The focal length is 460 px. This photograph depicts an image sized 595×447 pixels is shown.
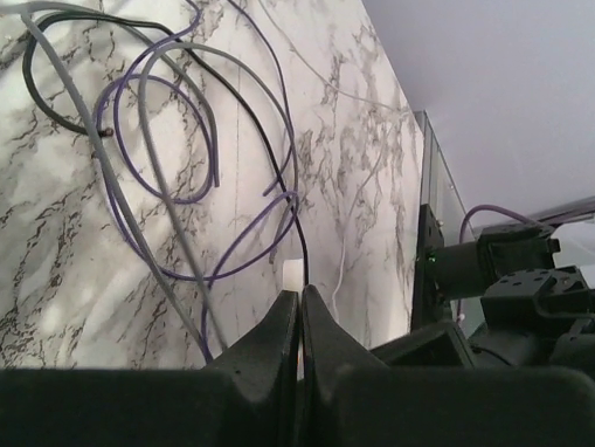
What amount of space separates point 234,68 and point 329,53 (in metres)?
0.17

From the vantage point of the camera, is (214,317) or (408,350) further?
(214,317)

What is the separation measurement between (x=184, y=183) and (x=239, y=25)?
0.451 ft

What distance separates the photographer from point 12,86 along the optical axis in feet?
0.53

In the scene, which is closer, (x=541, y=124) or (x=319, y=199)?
(x=319, y=199)

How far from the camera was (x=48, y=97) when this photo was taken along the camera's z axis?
17.3cm

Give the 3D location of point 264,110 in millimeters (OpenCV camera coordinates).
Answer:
(-22, -75, 306)

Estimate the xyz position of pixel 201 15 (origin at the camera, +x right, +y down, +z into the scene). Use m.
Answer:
(-0.056, -0.121, 0.270)

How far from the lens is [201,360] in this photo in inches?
8.09

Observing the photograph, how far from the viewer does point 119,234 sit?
18.5 cm

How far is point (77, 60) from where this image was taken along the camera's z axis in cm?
18.8

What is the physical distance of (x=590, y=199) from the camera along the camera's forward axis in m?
0.79

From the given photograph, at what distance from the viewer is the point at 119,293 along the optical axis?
0.585 ft

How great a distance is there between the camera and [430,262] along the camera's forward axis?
51.3 cm

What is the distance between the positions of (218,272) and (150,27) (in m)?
0.13

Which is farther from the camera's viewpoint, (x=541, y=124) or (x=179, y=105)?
(x=541, y=124)

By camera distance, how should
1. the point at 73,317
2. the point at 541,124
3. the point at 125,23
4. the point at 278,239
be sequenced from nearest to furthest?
the point at 73,317
the point at 125,23
the point at 278,239
the point at 541,124

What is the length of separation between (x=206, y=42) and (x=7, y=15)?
4.59 inches

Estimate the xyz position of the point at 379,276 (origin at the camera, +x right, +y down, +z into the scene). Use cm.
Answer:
(7.3, 4.8, 40.7)

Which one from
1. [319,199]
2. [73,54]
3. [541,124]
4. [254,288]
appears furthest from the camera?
[541,124]

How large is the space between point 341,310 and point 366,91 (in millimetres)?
266

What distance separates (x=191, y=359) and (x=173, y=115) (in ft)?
0.39

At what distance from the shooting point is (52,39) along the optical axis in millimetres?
181
